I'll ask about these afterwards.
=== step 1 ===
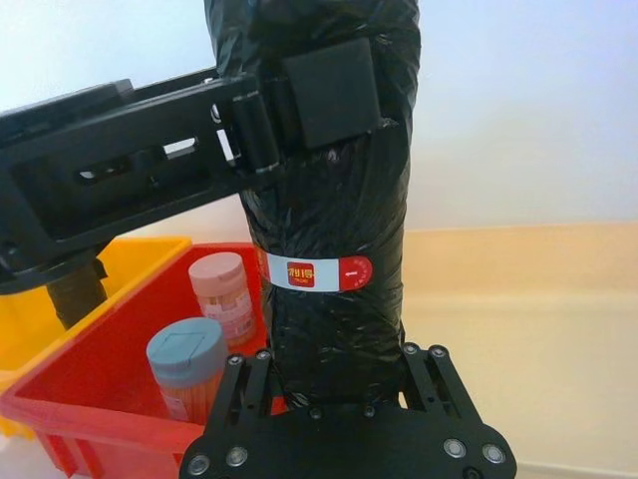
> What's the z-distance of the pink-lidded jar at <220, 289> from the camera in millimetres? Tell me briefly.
About 344 millimetres from the camera.
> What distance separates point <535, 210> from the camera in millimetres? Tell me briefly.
Close to 399 millimetres.
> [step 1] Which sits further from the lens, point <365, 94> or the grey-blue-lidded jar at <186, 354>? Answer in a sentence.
The grey-blue-lidded jar at <186, 354> is more distant.
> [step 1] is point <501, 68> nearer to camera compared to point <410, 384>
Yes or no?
no
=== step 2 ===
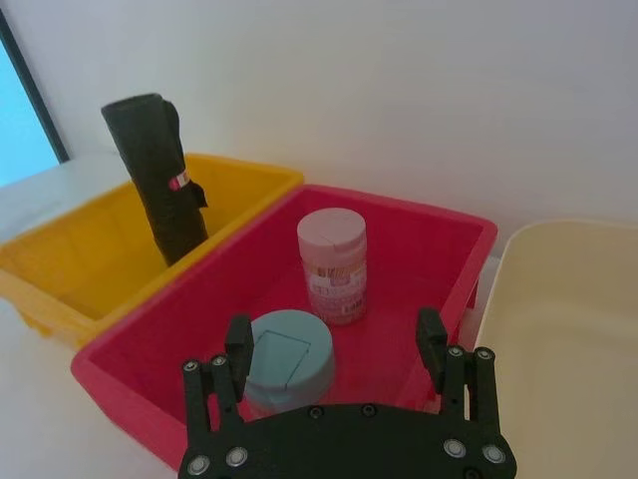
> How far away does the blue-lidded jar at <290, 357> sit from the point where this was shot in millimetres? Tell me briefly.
Maybe 184 millimetres.
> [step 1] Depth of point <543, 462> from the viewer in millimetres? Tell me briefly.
253 millimetres, roughly.
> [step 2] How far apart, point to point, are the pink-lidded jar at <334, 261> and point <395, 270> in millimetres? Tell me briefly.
Estimated: 99 millimetres.
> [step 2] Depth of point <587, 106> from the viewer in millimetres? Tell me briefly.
Depth: 276 millimetres.
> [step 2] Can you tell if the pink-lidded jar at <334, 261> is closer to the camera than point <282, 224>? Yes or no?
yes
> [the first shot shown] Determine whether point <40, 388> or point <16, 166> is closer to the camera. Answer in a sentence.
The nearer one is point <16, 166>.
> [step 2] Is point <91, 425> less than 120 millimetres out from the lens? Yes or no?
no
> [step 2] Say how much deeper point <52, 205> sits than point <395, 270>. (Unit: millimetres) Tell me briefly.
Around 181 millimetres deeper.
